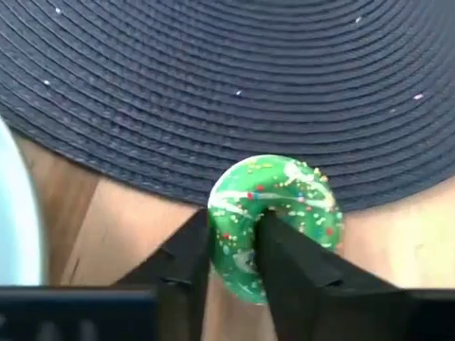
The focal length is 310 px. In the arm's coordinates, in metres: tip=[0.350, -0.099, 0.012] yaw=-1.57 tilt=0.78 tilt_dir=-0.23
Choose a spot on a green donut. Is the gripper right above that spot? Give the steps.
Green donut: at (269, 181)
Where the gripper would land: (238, 226)
Error right in the picture: about 0.004 m
Error up in the picture: about 0.010 m
Picture right, in the arm's axes = (cos(yaw), sin(yaw)) = (cos(-1.57), sin(-1.57)) = (0.001, -1.000)
Picture up, in the arm's axes = (-sin(yaw), cos(yaw)) = (1.000, 0.001)
Move = error right * picture right + error up * picture up = 0.004 * (0.001, -1.000) + 0.010 * (1.000, 0.001) = (0.010, -0.004) m
Goal = tip + move = (0.350, -0.099) + (0.010, -0.004) = (0.360, -0.103) m
Length of the move = sqrt(0.010^2 + (-0.004)^2) = 0.011 m
Lined up (within 0.02 m)? 0.011 < 0.02, so yes
